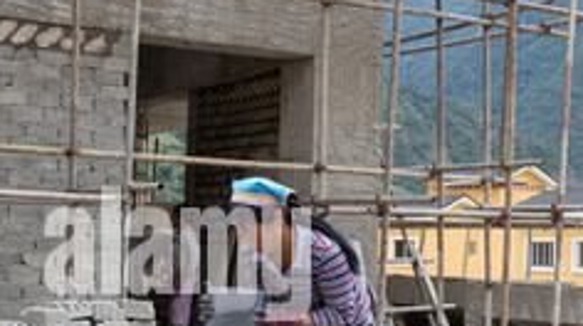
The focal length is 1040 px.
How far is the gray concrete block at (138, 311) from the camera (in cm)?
839.1
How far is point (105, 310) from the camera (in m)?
8.06
